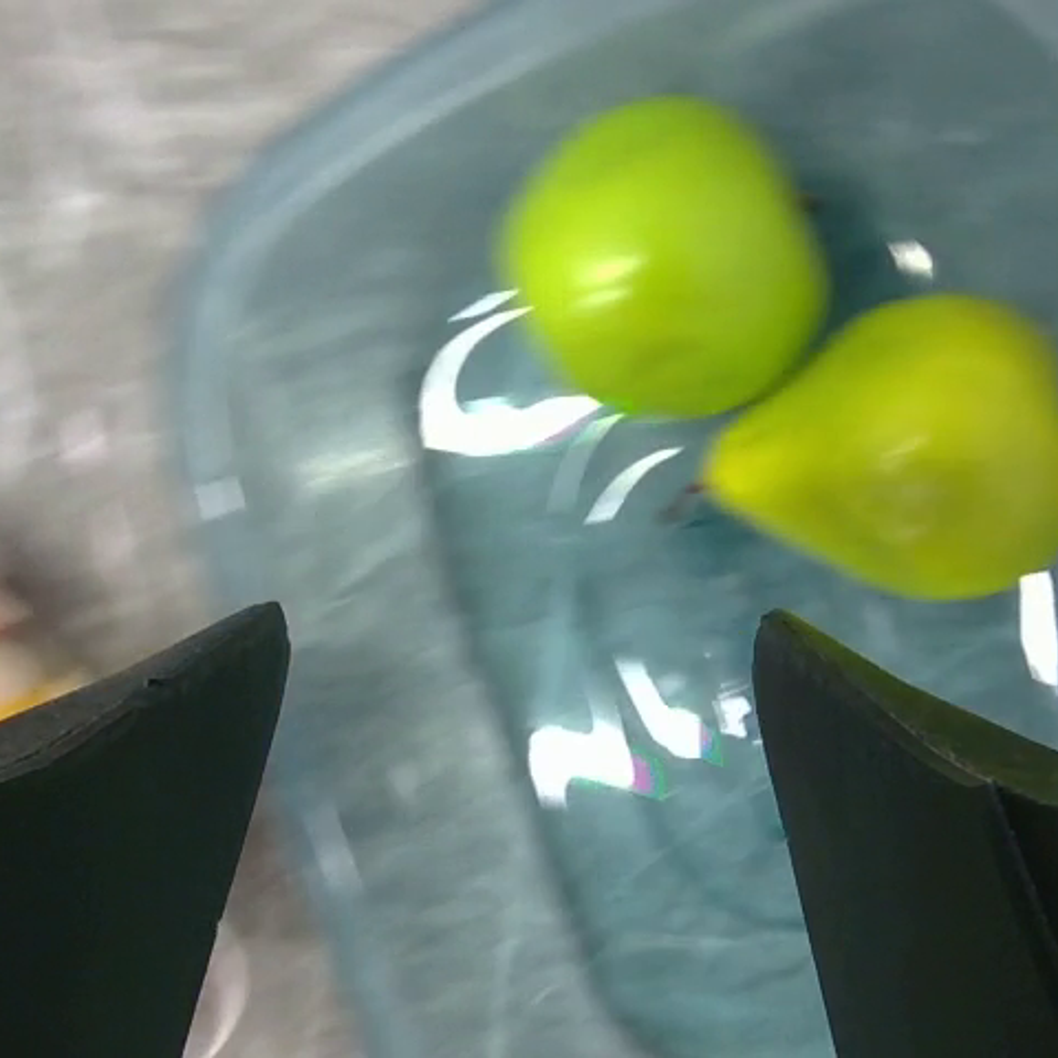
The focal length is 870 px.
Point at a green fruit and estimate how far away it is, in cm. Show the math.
Position in the image: (662, 254)
Opposite edges: (590, 123), (742, 402)
Size in pixels = sqrt((742 - 590)**2 + (402 - 123)**2) = 318 px
Real size ~ 7.7 cm
Depth = focal length * real size / size in pixels = 870 * 7.7 / 318 = 21.1 cm
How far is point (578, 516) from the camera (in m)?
0.29
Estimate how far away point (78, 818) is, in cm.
8.6
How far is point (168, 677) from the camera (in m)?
0.11
